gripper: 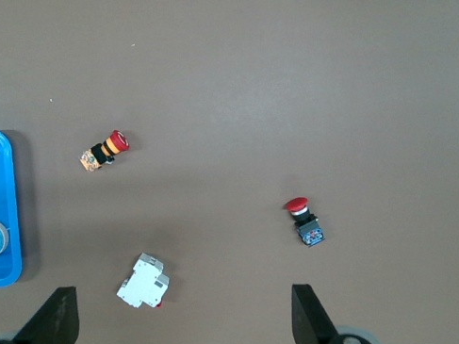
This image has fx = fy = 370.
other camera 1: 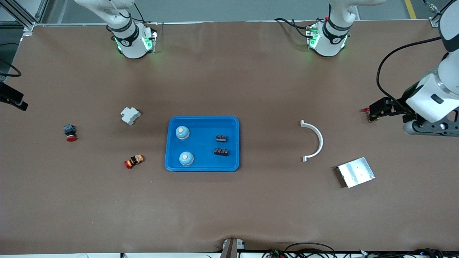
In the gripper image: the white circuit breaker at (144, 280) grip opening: 0.064 meters
